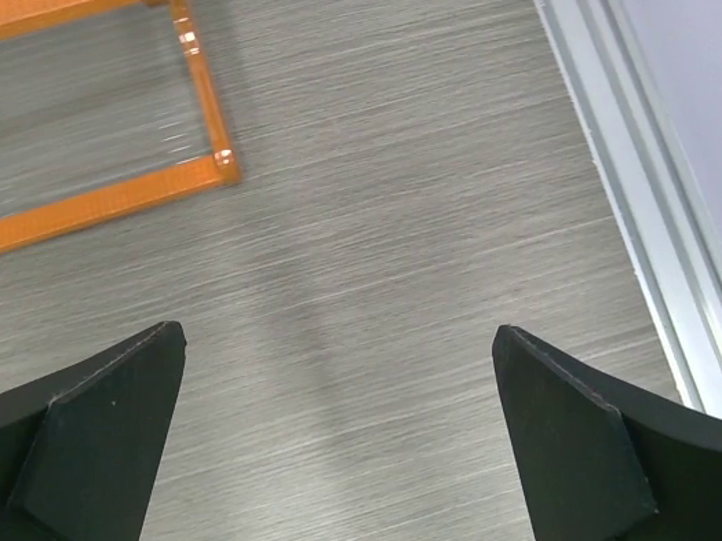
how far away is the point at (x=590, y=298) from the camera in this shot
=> The point at (x=590, y=298) sits about 37.4 centimetres away.
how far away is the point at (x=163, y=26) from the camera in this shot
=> The point at (x=163, y=26) sits about 40.0 centimetres away.
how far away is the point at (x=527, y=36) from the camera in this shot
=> The point at (x=527, y=36) sits about 41.2 centimetres away.
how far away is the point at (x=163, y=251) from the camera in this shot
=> The point at (x=163, y=251) sits about 36.8 centimetres away.
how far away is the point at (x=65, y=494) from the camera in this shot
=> The point at (x=65, y=494) sits about 8.6 centimetres away.
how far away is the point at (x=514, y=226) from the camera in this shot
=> The point at (x=514, y=226) sits about 38.2 centimetres away.
